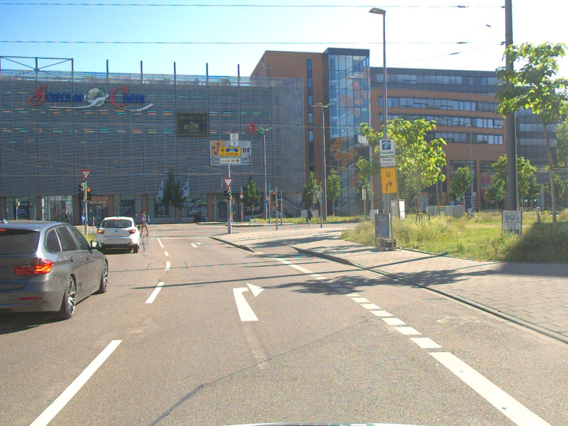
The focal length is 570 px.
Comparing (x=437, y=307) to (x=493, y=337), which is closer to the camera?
(x=493, y=337)

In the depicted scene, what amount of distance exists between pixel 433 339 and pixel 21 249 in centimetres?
526

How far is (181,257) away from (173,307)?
37.8 ft

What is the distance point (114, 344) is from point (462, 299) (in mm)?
5988

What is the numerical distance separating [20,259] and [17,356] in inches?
58.4

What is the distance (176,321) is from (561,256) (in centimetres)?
1096

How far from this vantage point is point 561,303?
8736 mm

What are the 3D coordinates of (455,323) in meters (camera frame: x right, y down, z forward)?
(2.35, 1.45, 7.81)

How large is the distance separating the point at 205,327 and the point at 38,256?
227cm

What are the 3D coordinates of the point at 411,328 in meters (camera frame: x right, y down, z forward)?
(1.66, 1.44, 7.43)

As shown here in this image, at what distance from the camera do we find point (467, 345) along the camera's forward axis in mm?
6499

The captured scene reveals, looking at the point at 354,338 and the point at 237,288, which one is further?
the point at 237,288

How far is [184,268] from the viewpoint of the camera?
640 inches

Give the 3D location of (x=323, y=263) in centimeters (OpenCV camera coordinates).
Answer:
(121, 150, 1763)

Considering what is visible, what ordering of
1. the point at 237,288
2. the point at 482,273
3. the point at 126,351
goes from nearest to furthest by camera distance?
1. the point at 126,351
2. the point at 237,288
3. the point at 482,273

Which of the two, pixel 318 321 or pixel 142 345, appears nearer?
pixel 142 345

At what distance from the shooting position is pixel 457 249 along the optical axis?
59.7ft

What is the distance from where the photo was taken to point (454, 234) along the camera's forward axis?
2428 cm

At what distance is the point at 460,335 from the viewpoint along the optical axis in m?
7.01

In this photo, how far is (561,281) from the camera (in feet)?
35.2

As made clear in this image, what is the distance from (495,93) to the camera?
1633cm

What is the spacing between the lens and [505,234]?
744 inches

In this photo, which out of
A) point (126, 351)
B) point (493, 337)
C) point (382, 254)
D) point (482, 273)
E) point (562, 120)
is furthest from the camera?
point (382, 254)
